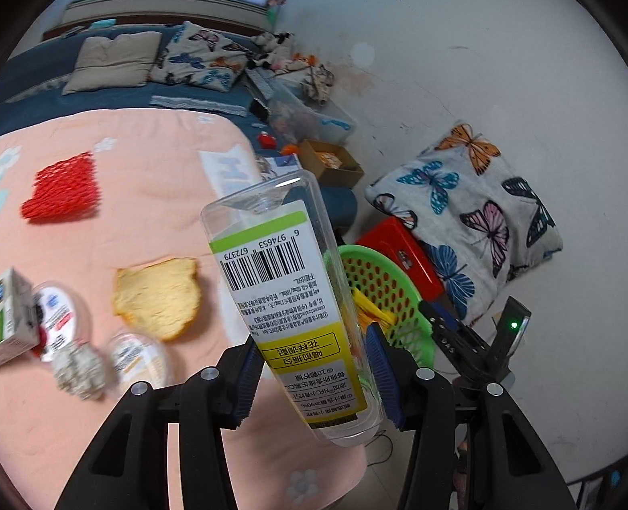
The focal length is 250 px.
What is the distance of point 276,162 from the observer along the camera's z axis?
990mm

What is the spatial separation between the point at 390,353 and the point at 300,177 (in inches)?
2.91

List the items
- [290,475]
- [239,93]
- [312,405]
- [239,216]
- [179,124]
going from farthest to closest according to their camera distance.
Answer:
[239,93] > [179,124] > [290,475] > [312,405] > [239,216]

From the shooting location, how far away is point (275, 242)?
0.262 feet

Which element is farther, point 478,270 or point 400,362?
point 478,270

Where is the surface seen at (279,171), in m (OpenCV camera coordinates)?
(-0.140, -0.341, 0.967)

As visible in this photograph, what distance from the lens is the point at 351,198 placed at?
1110 mm

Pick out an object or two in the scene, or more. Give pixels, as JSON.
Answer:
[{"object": "clear plastic bottle", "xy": [292, 305]}]

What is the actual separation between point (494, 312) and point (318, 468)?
0.872 m

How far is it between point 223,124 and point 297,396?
53.2 cm

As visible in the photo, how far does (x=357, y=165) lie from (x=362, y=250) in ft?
2.654

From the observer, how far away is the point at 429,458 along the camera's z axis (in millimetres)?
39

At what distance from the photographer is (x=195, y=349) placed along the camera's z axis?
8.28 inches

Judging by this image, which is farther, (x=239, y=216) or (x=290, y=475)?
(x=290, y=475)

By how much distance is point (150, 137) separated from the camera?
1.089 feet

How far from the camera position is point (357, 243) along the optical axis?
30.95 inches

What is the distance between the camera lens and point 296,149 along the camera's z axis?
3.444 feet

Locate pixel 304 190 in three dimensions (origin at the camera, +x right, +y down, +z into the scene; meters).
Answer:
(-0.003, -0.022, 0.082)
